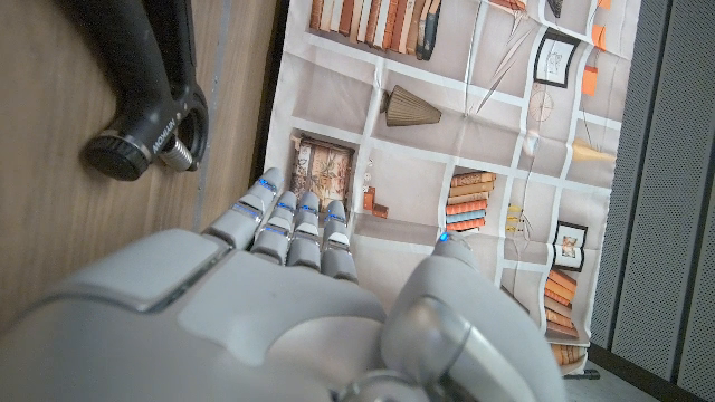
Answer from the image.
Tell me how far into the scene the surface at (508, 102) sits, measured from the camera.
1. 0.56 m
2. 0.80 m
1
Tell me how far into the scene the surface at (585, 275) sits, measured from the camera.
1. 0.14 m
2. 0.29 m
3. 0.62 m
3
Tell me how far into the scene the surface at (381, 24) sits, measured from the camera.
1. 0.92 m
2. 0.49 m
2
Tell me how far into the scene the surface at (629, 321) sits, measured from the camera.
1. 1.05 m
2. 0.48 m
1
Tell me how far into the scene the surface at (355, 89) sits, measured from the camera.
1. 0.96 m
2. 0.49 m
2
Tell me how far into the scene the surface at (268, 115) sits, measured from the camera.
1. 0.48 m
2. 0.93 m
1
